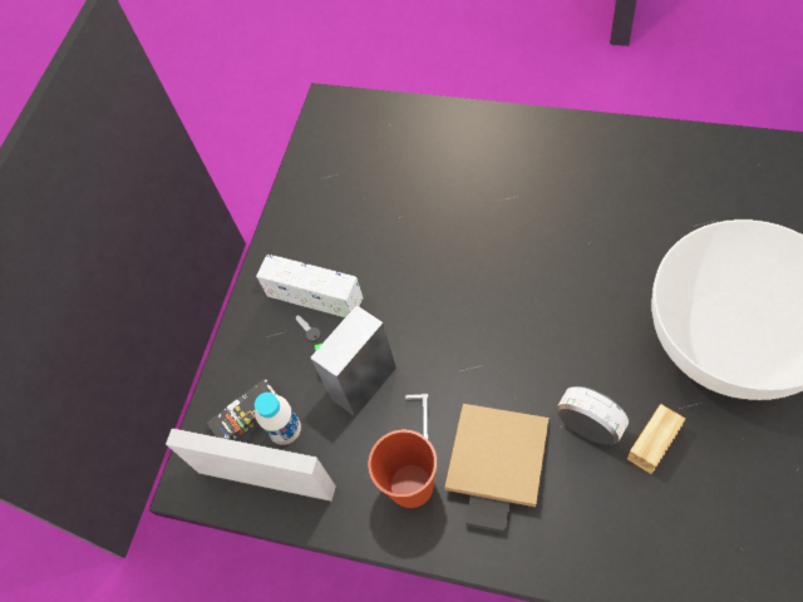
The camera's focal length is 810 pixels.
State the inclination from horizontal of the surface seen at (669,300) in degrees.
50
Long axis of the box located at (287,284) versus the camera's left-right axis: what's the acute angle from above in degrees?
20
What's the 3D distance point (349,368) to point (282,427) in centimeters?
12.9
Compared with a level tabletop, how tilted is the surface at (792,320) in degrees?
39
